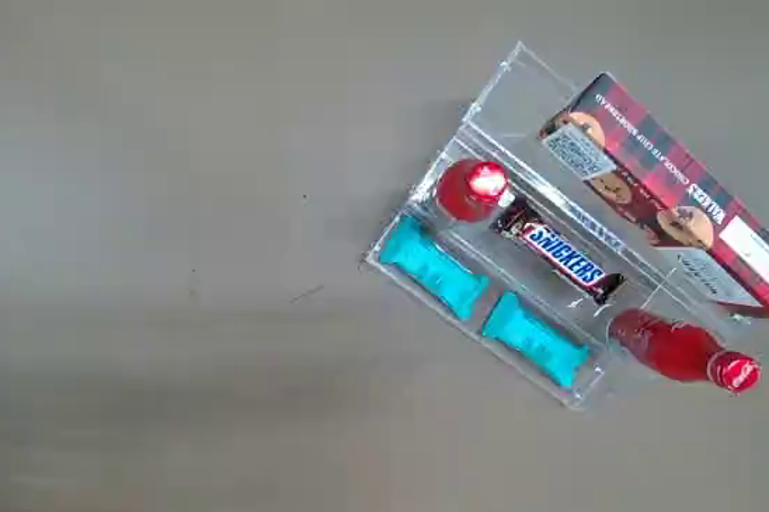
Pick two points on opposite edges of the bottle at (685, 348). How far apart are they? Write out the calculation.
Actual size ≈ 4.6 cm
Edge pixels: (676, 379), (692, 326)
Apparent size = √((692 - 676)² + (379 - 326)²) = 55 px
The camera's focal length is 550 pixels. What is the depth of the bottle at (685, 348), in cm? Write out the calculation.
Distance from the camera = focal length · actual size / apparent size = 550 · 4.6 / 55 = 46.0 cm
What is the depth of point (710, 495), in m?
0.693
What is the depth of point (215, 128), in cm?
60.3
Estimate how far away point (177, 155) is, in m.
0.607
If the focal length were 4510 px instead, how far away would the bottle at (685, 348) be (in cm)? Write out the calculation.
Distance from the camera = focal length · actual size / apparent size = 4510 · 4.6 / 55 = 377.2 cm
